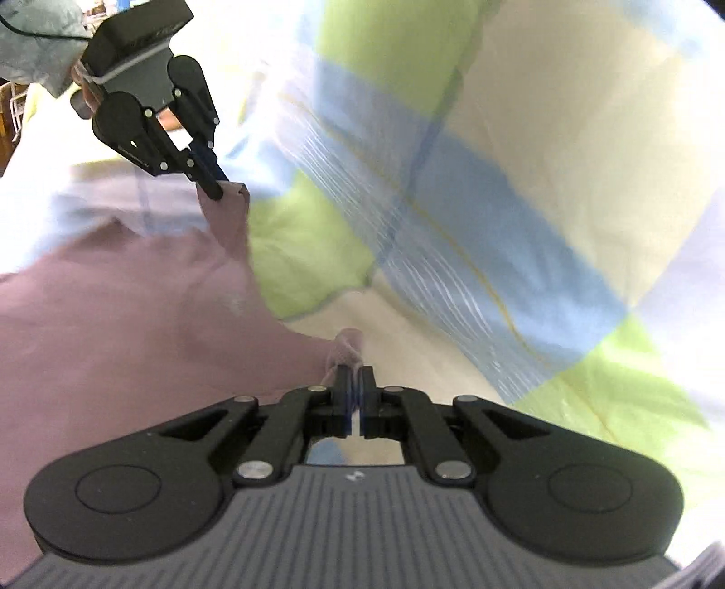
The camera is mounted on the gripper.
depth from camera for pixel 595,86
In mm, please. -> 144
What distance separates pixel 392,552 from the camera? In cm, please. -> 3.9
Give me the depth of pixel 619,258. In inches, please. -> 6.6
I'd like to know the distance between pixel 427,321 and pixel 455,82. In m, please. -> 0.204
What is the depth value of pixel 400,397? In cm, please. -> 9.2
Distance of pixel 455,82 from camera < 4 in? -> No
